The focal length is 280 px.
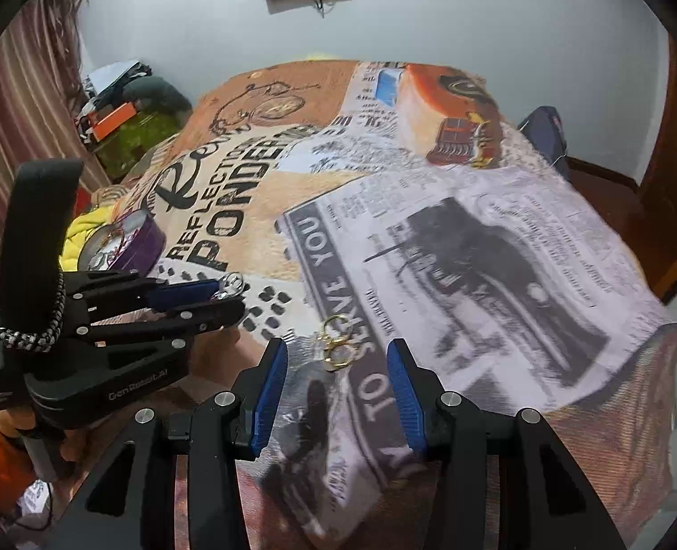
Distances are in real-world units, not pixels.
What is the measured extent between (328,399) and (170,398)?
0.343ft

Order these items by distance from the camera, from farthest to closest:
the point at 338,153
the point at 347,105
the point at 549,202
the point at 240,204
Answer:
the point at 347,105
the point at 338,153
the point at 240,204
the point at 549,202

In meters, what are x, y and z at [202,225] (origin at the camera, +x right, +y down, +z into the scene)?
(-0.128, -0.047, 0.235)

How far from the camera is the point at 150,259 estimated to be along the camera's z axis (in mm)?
211

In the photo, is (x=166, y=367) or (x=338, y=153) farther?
(x=338, y=153)

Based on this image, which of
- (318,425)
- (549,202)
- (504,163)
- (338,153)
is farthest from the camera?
(504,163)

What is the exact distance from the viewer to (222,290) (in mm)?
193

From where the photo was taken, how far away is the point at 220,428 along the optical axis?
0.206ft

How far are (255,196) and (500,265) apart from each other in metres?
0.20

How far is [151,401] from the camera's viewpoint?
0.14 metres

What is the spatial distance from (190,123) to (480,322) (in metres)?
0.71

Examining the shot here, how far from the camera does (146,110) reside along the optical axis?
1.13m

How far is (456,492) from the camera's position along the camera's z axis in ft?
0.14

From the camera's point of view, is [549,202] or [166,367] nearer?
[166,367]

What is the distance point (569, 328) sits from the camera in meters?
0.10

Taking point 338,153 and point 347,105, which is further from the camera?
point 347,105

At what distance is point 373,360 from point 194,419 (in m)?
0.10

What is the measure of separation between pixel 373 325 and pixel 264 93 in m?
0.66

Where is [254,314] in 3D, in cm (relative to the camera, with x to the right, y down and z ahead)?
(-5.7, 2.7, 18.2)

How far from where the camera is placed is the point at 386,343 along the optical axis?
149 millimetres

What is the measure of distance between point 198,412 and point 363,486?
79 mm

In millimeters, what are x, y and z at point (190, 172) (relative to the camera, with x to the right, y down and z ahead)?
(-176, -123, 280)

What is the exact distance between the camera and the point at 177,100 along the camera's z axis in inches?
48.68
